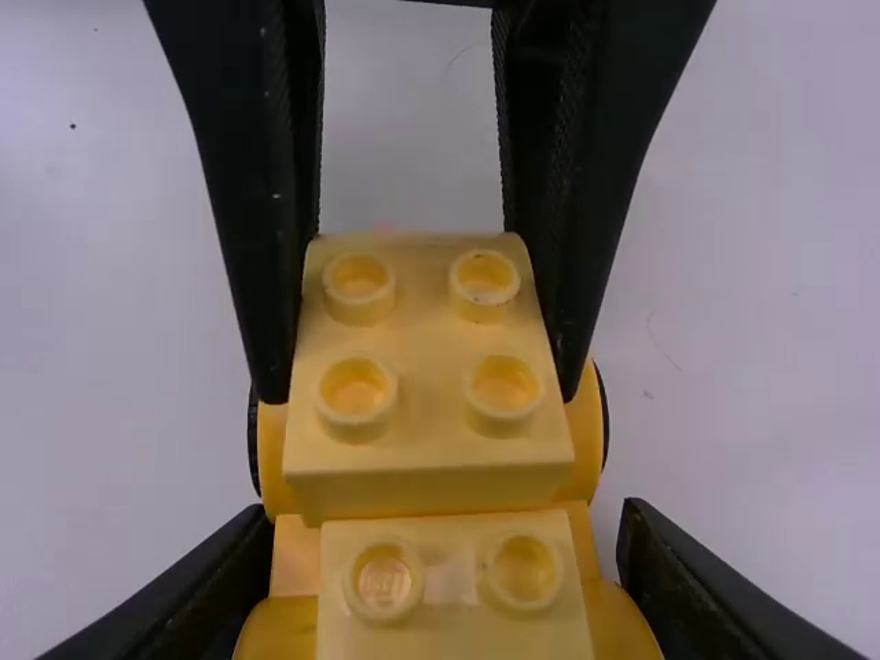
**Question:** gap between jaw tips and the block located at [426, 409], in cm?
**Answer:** 3.8cm.

